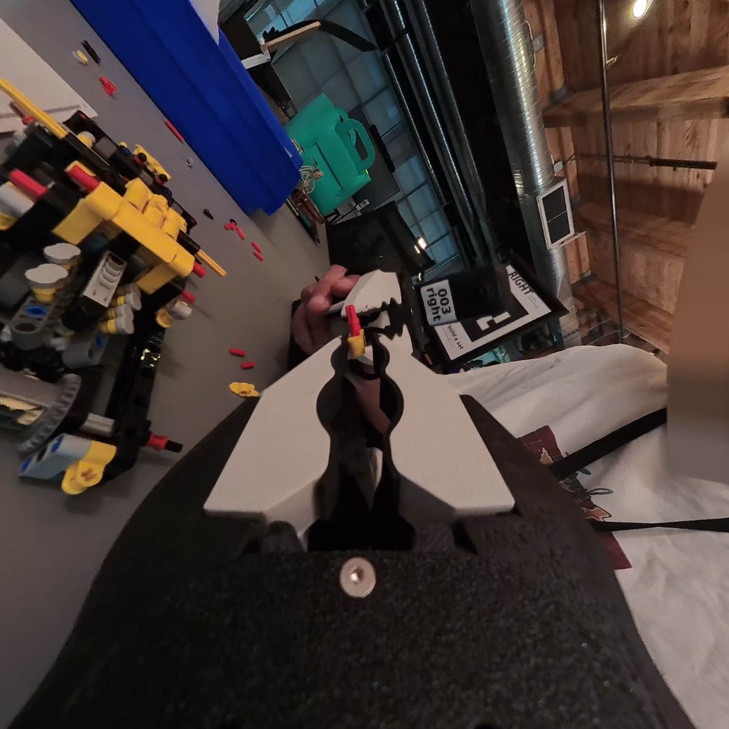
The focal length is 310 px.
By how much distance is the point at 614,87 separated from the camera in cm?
285.7

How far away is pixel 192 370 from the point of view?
0.202 meters

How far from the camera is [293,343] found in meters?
0.350

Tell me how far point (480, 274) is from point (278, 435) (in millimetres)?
240

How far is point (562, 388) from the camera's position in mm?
346

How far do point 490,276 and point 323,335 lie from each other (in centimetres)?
15.1

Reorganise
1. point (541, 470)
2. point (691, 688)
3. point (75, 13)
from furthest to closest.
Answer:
point (75, 13) → point (691, 688) → point (541, 470)

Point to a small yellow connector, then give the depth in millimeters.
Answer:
[356, 345], 138 millimeters

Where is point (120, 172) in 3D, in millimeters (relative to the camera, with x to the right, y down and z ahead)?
(-166, -130, 208)

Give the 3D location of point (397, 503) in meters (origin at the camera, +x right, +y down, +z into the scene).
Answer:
(0.008, 0.034, 0.074)

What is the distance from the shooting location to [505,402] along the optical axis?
1.216 ft

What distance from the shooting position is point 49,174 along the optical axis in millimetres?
158

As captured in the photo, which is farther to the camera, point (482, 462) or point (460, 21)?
point (460, 21)

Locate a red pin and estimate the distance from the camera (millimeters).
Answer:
[352, 315], 143 millimeters

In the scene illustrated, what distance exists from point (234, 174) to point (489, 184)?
5.593m

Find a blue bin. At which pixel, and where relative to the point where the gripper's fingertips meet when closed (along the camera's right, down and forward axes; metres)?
[197,98], offset (-0.200, -0.303, 0.213)

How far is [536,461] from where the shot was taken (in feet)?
0.244

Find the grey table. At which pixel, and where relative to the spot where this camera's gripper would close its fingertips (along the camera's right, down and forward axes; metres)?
(244, 307), offset (-0.120, -0.043, 0.154)

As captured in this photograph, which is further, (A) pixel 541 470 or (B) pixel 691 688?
(B) pixel 691 688

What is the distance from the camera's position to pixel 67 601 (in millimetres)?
100
